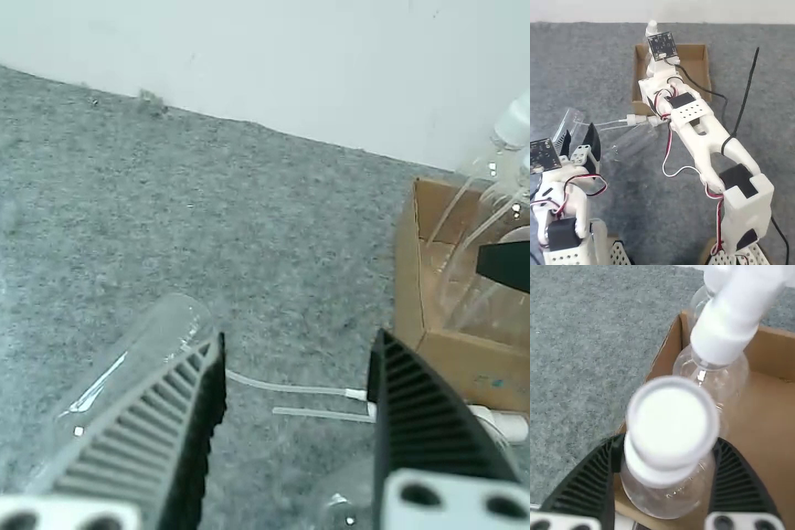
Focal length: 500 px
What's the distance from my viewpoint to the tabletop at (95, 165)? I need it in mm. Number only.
426
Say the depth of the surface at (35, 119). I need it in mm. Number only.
469
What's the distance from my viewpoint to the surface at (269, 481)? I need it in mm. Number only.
243
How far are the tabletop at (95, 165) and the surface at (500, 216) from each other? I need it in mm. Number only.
317
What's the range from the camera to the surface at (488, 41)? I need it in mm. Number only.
410
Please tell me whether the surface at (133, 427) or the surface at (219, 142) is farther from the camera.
surface at (219, 142)
